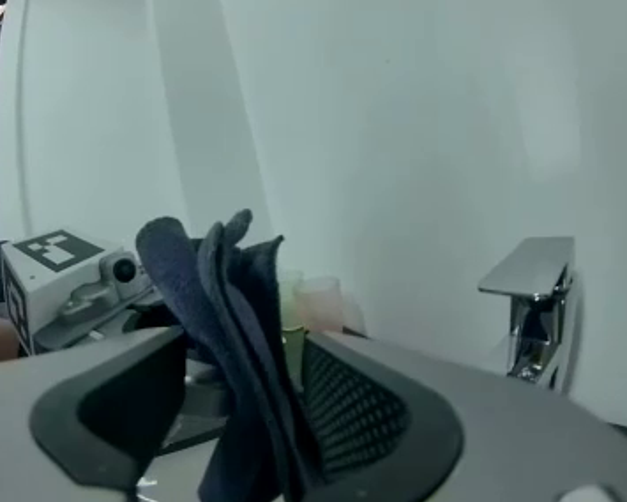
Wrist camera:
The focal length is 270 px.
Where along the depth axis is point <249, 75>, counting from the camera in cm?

~52.5cm

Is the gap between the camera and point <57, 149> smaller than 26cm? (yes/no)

no

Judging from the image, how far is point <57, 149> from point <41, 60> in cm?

~37.8cm

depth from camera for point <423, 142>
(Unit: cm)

~28.5cm

